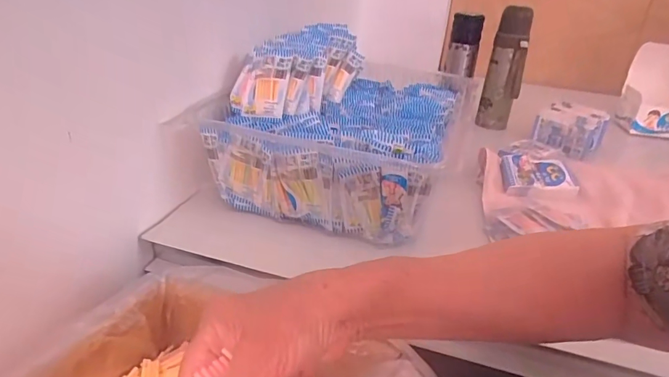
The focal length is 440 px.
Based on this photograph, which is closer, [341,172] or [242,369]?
[242,369]

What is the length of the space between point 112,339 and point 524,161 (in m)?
0.61

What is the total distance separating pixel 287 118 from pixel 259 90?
56 millimetres

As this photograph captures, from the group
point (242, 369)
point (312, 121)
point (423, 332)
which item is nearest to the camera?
point (242, 369)

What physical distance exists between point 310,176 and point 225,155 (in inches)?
4.45

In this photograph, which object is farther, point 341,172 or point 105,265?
point 105,265

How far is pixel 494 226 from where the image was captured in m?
0.59

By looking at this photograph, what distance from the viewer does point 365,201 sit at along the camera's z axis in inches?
20.29

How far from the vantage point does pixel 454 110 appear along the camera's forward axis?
0.67 metres

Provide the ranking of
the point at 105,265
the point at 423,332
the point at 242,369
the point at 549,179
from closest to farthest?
1. the point at 242,369
2. the point at 423,332
3. the point at 549,179
4. the point at 105,265

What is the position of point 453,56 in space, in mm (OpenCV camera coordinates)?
(255, -284, 944)

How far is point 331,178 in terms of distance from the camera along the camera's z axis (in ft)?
1.72

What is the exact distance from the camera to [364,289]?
0.26 m

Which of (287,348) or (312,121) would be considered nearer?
(287,348)

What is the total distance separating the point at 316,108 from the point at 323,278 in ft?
1.43

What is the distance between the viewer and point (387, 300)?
0.27 metres

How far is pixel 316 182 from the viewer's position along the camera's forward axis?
530 millimetres

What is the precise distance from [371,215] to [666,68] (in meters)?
0.92

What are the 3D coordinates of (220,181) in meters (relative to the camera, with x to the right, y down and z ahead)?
(-0.148, -0.009, 0.571)

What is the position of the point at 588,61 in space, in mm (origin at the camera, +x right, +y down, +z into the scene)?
(747, -373, 1287)

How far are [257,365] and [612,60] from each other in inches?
55.53

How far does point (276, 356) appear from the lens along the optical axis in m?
0.24

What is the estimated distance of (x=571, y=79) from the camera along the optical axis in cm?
132.2
